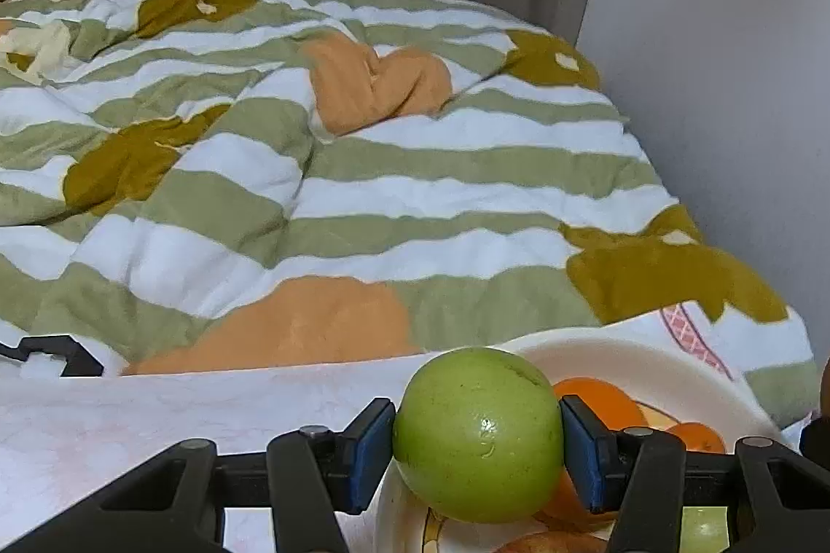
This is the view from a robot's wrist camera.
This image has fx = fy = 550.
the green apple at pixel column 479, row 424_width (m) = 0.044
